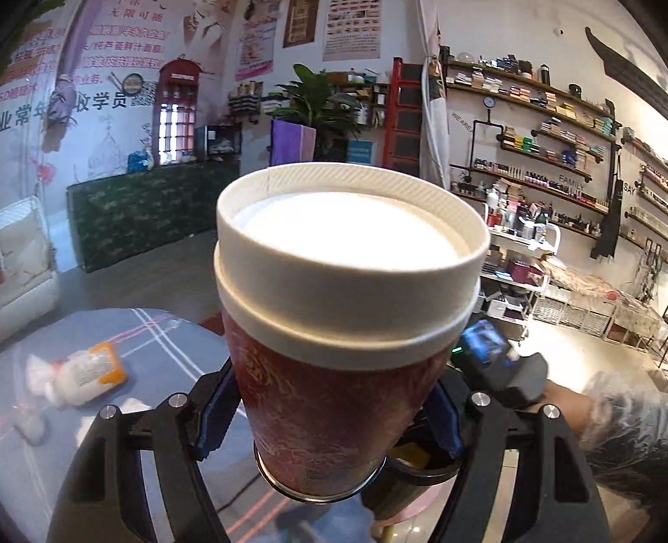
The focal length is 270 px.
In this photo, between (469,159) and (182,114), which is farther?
(182,114)

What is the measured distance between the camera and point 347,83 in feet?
6.269

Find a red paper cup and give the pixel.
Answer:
(325, 402)

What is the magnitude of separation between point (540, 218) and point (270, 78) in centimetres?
280.0

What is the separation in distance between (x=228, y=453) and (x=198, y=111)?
3.276 meters

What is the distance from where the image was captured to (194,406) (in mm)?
67

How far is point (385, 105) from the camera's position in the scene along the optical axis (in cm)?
185.0

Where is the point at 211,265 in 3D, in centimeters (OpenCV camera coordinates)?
(-87.8, -4.4, 177.1)

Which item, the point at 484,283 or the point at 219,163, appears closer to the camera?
the point at 484,283

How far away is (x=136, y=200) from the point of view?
175.5 cm

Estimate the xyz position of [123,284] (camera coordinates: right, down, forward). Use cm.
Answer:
(-142.7, 7.8, 139.0)

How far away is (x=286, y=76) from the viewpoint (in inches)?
86.34

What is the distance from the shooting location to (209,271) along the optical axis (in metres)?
1.689

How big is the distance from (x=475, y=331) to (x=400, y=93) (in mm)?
2142

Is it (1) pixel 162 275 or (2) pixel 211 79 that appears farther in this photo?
(2) pixel 211 79

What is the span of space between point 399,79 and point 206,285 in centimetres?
210.5

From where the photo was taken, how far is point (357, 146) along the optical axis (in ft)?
7.189

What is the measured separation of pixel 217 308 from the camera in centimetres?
129.8

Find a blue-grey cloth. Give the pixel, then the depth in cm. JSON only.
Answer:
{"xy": [156, 346], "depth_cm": 30.9}
